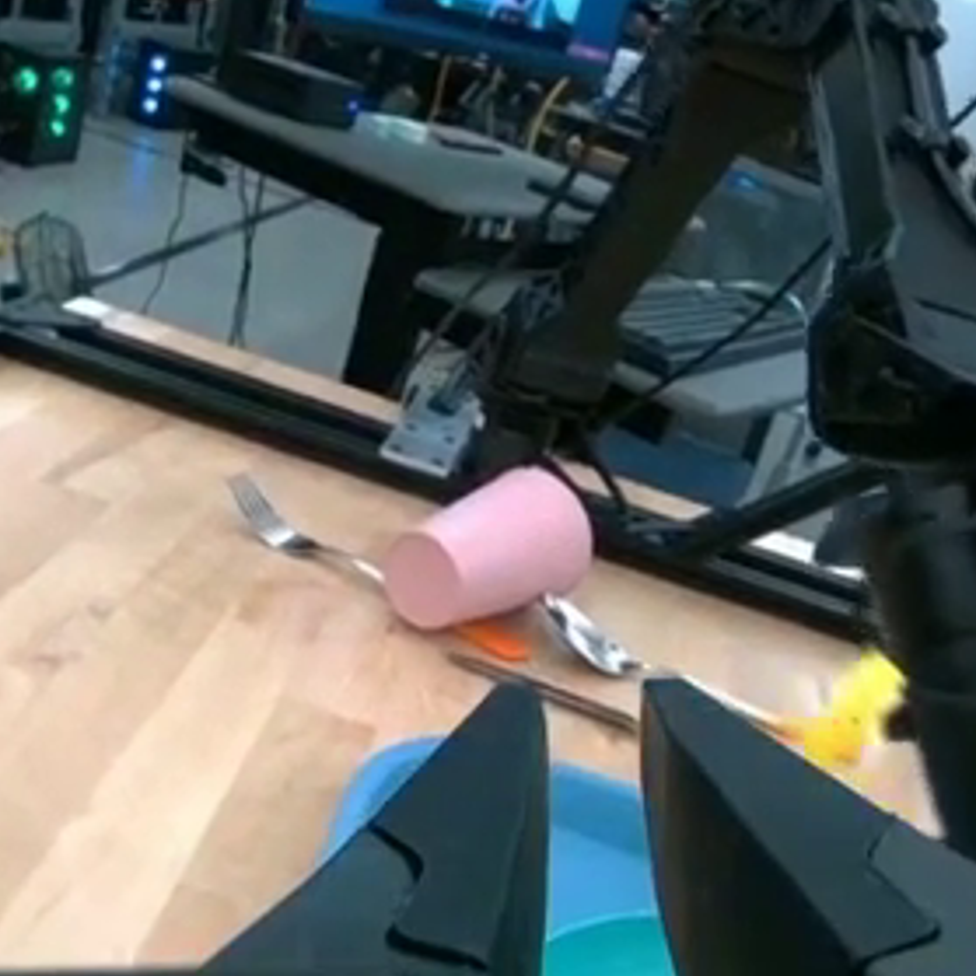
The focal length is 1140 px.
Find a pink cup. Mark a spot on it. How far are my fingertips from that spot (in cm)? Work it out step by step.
Where the fingertips would meet: at (582, 717), depth ≈ 11.0 cm
Pink cup: at (498, 543), depth ≈ 60.7 cm
Ahead = object depth - fingertip depth = 60.7 - 11.0 = 49.7 cm
Right of the fingertips ≈ 0.1 cm
Down from the fingertips ≈ -0.6 cm
Total distance = √(ahead² + right² + down²) = √(49.7² + 0.1² + (-0.6)²) = 49.7 cm
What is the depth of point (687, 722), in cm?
9.4
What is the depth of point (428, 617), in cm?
60.7
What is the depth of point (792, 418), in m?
1.081
